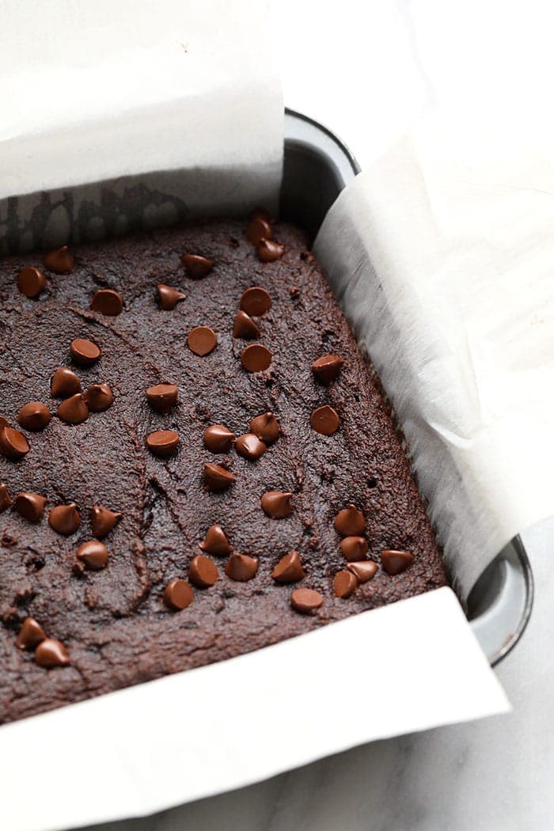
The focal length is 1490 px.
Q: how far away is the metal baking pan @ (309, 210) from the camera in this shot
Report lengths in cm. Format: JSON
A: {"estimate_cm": 47.0}
